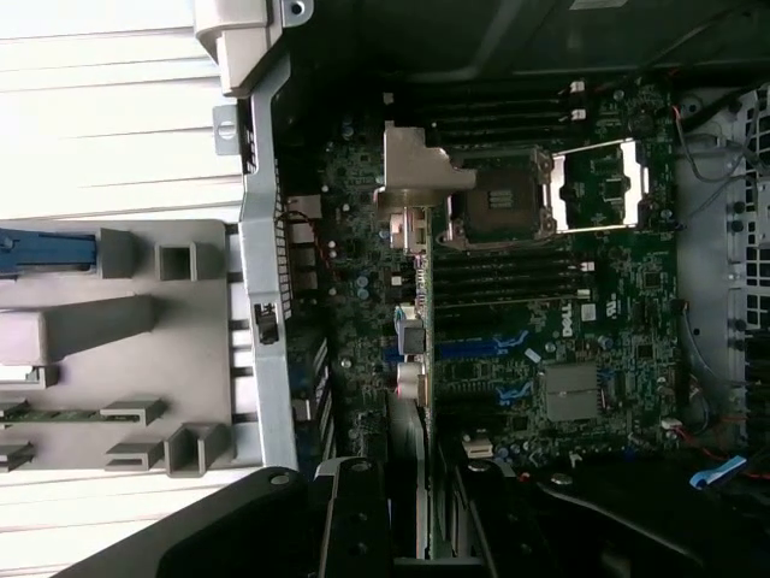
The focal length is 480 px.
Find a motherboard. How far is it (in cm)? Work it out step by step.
Position in the image: (546, 292)
Edges: (319, 279), (675, 273)
Size in pixels = sqrt((675 - 319)^2 + (279 - 273)^2) = 356 px
Real size ≈ 28.6 cm
Distance from the camera = focal length * real size / size in pixels = 480 * 28.6 / 356 = 38.6 cm
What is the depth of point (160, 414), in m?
0.391
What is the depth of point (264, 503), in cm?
9.0
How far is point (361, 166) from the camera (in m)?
0.368
